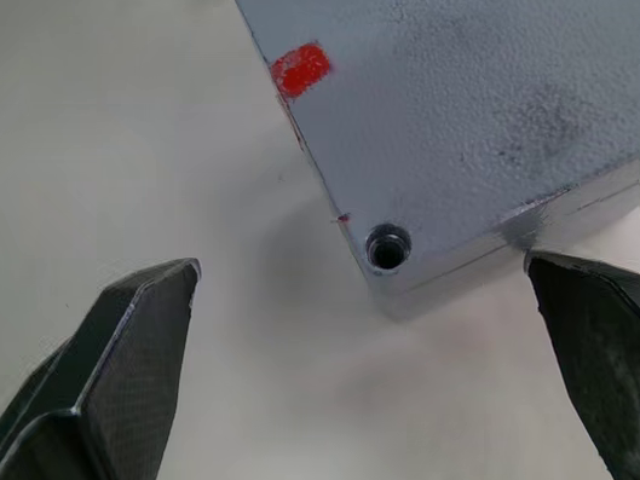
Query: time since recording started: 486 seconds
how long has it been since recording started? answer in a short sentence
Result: it's been 486 seconds since recording started.
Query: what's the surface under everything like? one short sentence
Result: it's a plain, pale, smooth surface.
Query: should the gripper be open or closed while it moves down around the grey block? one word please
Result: open
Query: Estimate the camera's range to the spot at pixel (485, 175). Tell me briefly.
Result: Depth: 84mm.
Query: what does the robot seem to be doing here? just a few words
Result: reaching for a grey block
